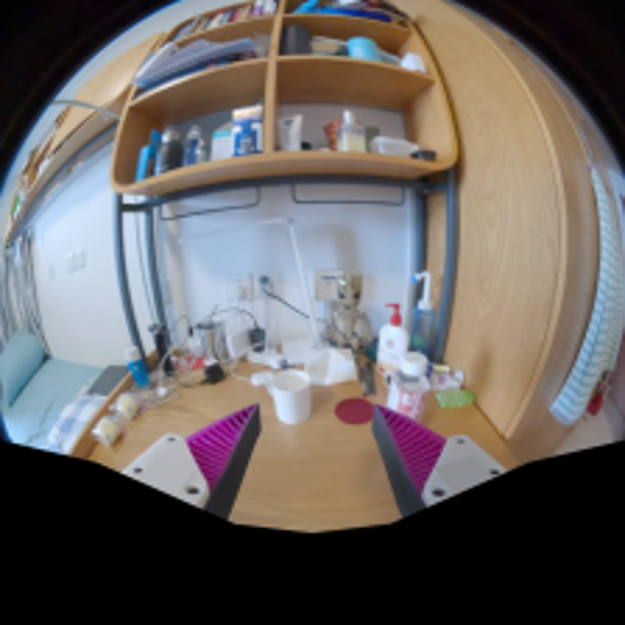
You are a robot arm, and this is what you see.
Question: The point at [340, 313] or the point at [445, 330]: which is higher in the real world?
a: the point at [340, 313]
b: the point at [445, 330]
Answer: a: the point at [340, 313]

